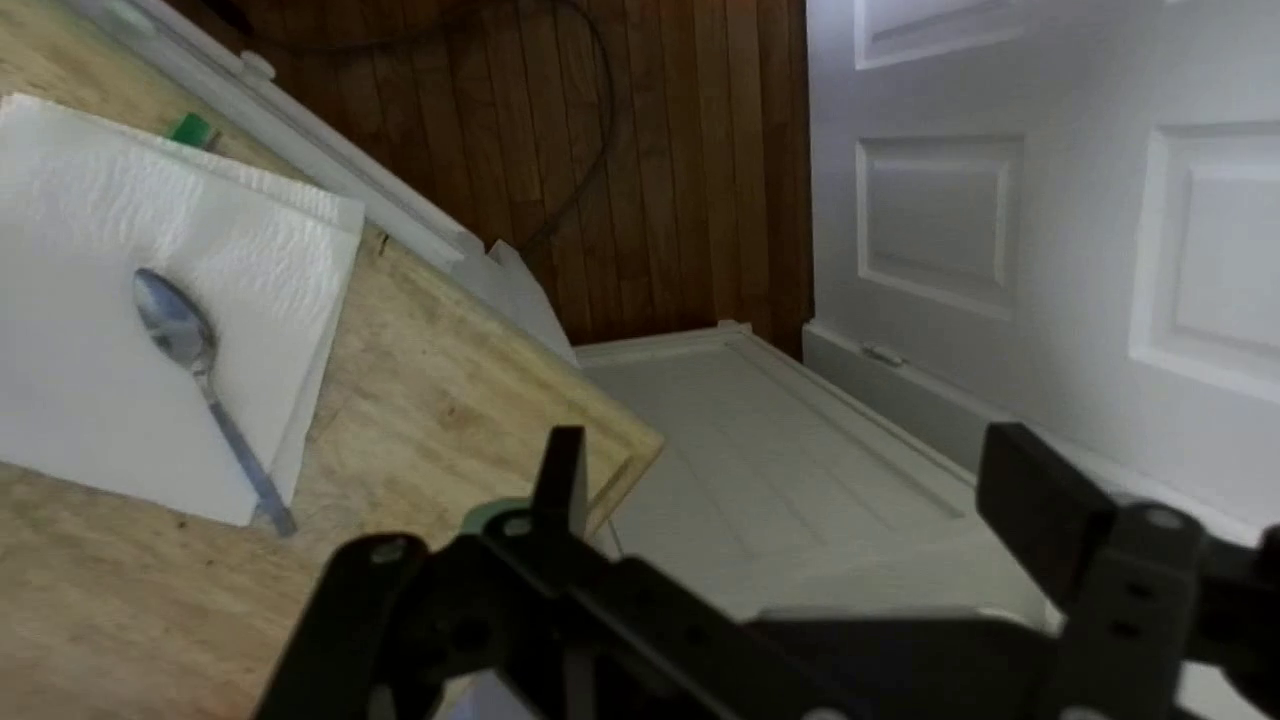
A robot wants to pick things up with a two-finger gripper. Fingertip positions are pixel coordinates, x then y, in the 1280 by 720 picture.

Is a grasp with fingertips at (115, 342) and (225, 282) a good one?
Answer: Yes

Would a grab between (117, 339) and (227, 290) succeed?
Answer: Yes

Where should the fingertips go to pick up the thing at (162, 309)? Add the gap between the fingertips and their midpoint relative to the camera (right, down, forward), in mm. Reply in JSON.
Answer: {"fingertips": [[126, 335], [219, 296]], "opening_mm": 45, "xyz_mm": [-221, -23, 343]}

